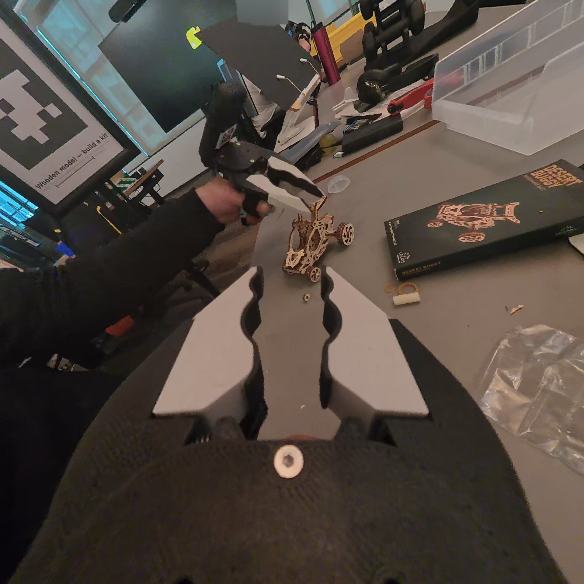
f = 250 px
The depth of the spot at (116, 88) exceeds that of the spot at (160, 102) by 103 cm.
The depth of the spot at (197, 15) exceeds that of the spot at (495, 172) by 220 cm.
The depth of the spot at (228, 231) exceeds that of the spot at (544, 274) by 231 cm.
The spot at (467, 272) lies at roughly 25 cm from the camera.
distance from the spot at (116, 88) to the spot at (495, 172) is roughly 591 cm
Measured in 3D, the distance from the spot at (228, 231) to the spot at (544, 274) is 255 cm.
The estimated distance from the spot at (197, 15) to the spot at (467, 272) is 380 cm.
